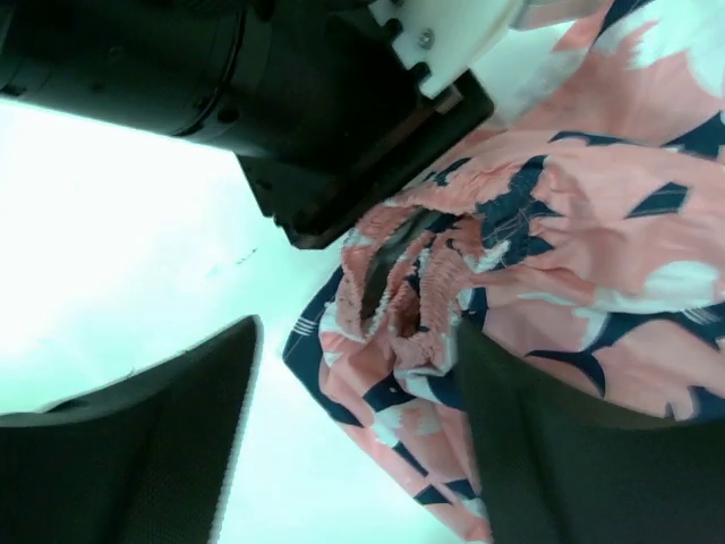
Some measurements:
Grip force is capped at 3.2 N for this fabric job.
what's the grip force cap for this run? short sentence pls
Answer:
The grip force cap is 3.2 N.
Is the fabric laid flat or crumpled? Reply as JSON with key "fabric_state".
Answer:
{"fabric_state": "crumpled"}
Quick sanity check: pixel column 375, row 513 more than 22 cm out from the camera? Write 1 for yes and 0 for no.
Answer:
1
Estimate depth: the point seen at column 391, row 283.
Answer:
24.0 cm
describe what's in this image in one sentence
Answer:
A black robot arm part with a white bracket hangs over a crumpled pink garment or cloth with navy and white shapes, lying on a pale surface, with blurry dark gripper fingers in the foreground.
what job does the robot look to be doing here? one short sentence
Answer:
It looks to be handling a piece of cloth, perhaps to straighten or fold it.
